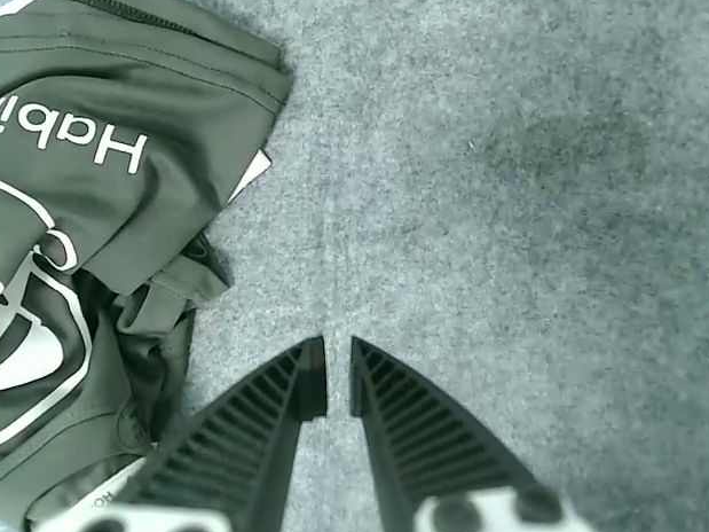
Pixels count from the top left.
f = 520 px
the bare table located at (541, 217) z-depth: 24 cm
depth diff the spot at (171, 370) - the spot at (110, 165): 4 cm
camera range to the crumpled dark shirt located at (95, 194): 22 cm
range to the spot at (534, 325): 24 cm
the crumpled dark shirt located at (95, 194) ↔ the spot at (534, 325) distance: 20 cm
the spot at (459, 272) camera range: 24 cm
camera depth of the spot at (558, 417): 24 cm
